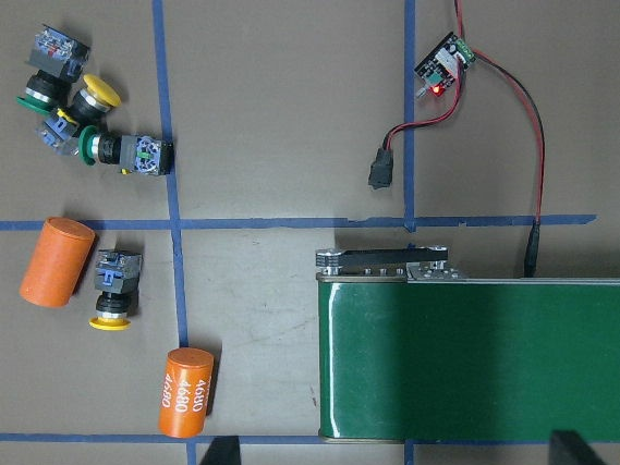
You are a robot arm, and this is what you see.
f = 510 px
Query: Looking at this photo, what's the depth of the orange cylinder at 63,244?
a. 11.3 cm
b. 23.5 cm
c. 48.7 cm
Result: c
Query: How long is it, the orange cylinder at 63,244?
a. 8.8 cm
b. 14.8 cm
c. 3.1 cm
d. 5.2 cm
Result: a
